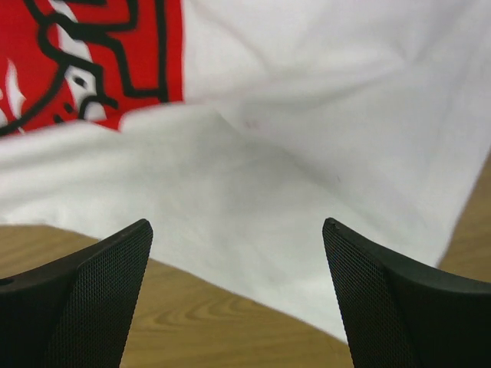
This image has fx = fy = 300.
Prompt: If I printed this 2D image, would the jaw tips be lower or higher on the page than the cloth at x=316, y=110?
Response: In the 2D image, the jaw tips appear lower than the cloth at x=316, y=110.

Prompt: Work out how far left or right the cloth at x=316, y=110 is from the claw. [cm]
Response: It's 4.8 cm to the right.

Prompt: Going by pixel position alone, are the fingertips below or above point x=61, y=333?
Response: The fingertips appear above point x=61, y=333 in the image.

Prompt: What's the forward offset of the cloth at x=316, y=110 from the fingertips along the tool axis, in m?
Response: It's 0.071 m.

